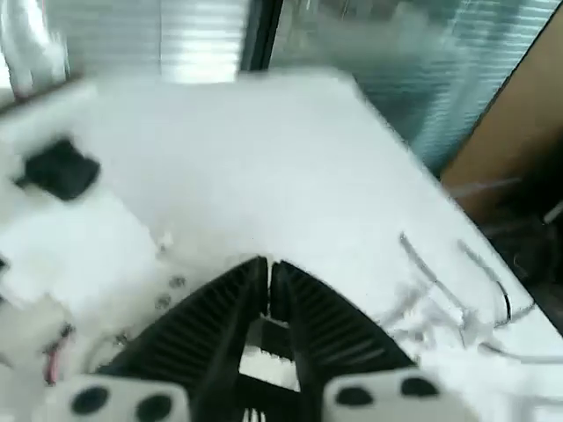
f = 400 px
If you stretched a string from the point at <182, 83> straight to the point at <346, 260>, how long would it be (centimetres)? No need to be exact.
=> 36 centimetres.
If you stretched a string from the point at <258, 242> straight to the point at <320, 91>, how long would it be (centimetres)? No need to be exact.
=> 35 centimetres.
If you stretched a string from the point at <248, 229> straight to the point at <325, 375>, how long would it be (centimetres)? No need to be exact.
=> 40 centimetres.
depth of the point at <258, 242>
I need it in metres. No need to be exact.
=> 0.47 metres.
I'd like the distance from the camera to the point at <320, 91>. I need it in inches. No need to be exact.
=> 27 inches.
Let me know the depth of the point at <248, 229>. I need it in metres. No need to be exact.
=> 0.48 metres.
